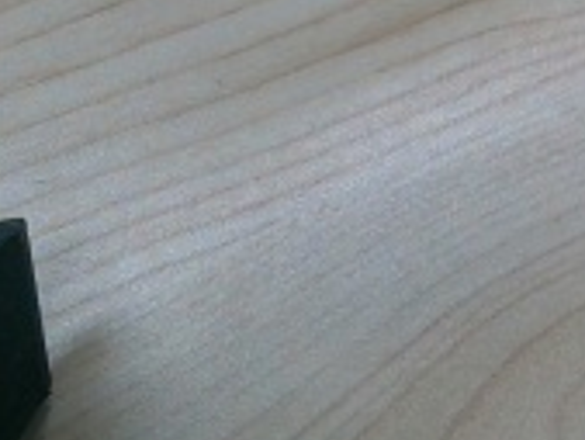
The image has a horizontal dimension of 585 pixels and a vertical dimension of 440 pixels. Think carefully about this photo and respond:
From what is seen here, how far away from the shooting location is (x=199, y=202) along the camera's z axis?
13.7 cm

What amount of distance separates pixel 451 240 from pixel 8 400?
0.078 metres

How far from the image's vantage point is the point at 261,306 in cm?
12.9

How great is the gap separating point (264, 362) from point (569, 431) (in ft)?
0.169

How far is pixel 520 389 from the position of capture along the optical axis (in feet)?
0.400

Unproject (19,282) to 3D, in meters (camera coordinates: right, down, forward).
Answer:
(-0.031, 0.007, 0.086)

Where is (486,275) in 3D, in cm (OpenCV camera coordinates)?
(3.4, 1.0, 12.9)

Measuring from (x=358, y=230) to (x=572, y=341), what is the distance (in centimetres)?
4.1

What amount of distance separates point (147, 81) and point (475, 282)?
0.238 feet

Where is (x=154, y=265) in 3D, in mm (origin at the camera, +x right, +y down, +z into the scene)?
(-24, 8, 133)

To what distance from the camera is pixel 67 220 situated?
13.7cm

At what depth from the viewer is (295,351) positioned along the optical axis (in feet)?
0.413

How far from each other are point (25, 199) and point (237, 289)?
4.3cm

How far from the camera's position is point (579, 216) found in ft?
0.434

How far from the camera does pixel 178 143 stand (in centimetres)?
14.2

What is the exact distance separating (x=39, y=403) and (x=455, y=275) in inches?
2.79

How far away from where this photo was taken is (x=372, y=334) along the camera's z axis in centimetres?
12.6

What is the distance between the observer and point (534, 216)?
0.133 metres
